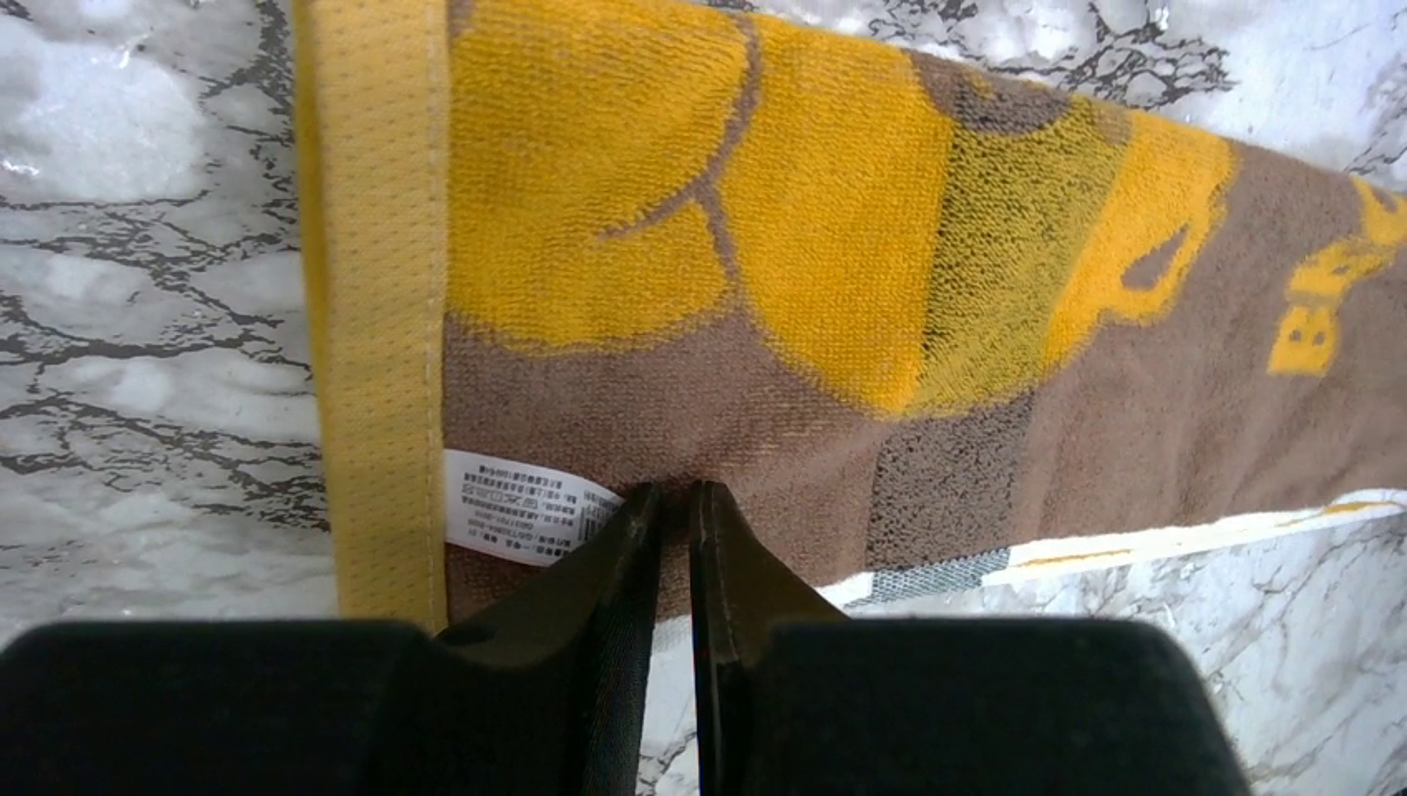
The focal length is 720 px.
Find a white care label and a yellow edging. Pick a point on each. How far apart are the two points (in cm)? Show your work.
White care label: pixel (523, 506), depth ≈ 12.8 cm
Yellow edging: pixel (384, 299), depth ≈ 10.9 cm
Gap in the image plane ≈ 3.8 cm
Depth gap = 12.8 - 10.9 = 1.9 cm
Straight-line distance = sqrt(gap in the image plane^2 + depth gap^2) = sqrt(3.8^2 + 1.9^2) = 4.2 cm
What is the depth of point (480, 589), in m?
0.130
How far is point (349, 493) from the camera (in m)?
0.116
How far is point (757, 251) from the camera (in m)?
0.140
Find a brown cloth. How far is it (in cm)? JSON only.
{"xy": [797, 251], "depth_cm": 14.3}
